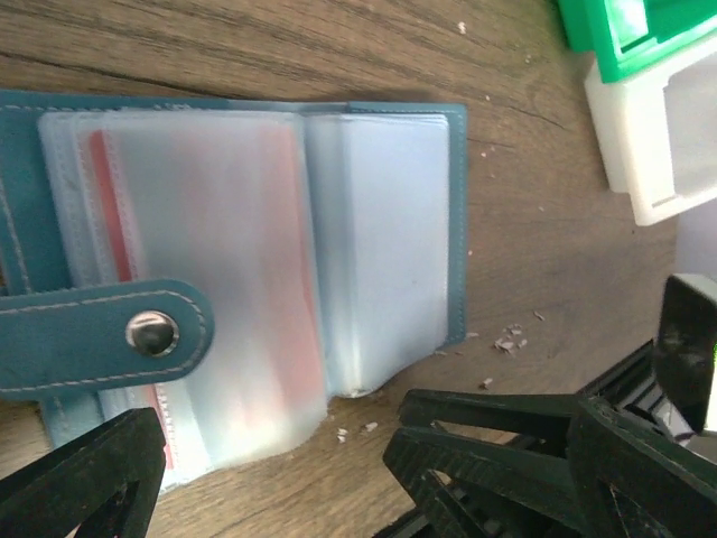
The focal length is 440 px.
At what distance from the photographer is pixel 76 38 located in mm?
101

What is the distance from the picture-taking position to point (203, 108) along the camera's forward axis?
122 millimetres

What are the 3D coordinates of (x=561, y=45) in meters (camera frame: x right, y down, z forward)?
(0.121, -0.138, 0.263)

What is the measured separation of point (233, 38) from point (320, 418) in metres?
0.12

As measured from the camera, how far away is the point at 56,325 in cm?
8.5

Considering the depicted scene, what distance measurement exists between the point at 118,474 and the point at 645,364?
540mm

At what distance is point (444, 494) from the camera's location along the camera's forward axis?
15.0cm

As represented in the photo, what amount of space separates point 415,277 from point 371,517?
4.30 inches

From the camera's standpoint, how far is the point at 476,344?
0.23 metres

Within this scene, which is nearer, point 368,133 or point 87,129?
point 87,129

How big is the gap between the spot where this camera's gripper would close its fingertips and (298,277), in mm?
52

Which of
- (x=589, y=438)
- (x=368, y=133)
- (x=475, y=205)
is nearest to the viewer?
(x=589, y=438)

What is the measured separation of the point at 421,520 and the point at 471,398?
0.09 metres

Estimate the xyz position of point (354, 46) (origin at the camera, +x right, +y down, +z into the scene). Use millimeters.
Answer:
(-3, -81, 157)

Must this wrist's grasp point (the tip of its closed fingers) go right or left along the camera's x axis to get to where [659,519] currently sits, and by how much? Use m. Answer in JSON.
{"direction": "right", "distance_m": 0.046}

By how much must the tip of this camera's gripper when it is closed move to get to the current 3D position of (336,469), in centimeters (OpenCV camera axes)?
(-1.1, 4.3, 7.9)

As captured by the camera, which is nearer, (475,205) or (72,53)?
(72,53)

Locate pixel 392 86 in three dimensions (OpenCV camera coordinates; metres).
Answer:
(0.012, -0.073, 0.171)

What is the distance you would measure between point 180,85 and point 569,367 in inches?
12.55

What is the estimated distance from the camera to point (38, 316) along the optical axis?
0.272 feet

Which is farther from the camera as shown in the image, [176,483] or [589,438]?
[176,483]

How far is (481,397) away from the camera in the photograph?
0.17 meters

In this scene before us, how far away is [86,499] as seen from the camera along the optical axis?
0.231 feet

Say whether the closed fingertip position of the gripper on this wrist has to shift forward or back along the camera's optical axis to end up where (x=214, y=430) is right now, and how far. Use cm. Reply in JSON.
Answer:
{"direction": "forward", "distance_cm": 2.1}

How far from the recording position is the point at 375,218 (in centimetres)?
15.1

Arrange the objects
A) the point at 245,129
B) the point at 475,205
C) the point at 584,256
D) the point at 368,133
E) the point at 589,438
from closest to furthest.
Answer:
the point at 589,438 → the point at 245,129 → the point at 368,133 → the point at 475,205 → the point at 584,256

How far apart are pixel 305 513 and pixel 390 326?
7.8 cm
